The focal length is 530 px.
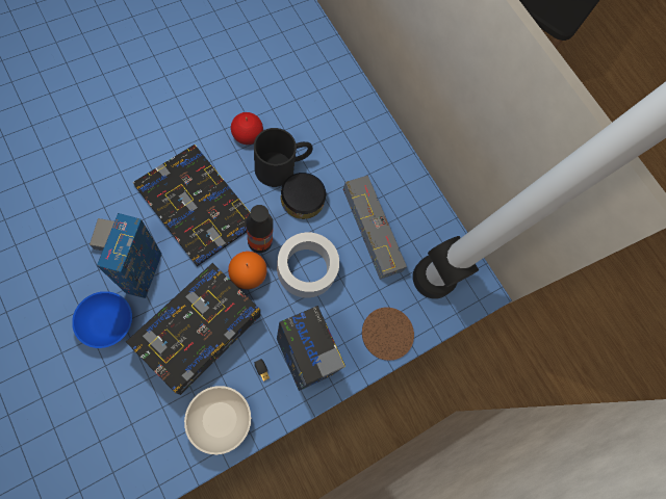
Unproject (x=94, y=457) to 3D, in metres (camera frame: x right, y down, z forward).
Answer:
(-0.381, 0.332, 0.841)

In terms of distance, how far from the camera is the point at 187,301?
0.874 metres

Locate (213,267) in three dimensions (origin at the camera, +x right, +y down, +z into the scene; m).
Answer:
(-0.203, 0.031, 0.898)

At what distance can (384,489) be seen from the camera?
1186mm

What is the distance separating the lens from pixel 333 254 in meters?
0.947

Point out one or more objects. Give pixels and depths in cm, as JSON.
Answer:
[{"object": "box", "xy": [195, 329], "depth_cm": 86.2}, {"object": "bottle", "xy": [259, 229], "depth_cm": 87.5}, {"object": "can", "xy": [303, 195], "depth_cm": 98.8}]

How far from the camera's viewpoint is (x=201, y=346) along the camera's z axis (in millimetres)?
855

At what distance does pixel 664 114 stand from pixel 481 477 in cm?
64.5

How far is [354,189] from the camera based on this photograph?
1006 millimetres

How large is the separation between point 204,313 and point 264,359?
0.136 m

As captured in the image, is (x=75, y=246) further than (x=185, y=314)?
Yes

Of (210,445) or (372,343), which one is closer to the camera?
(210,445)

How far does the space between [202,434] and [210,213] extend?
38.6cm

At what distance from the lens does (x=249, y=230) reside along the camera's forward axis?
2.911 feet

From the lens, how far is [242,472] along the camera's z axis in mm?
1490

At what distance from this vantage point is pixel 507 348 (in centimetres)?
170.0

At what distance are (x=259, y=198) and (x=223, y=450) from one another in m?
0.455
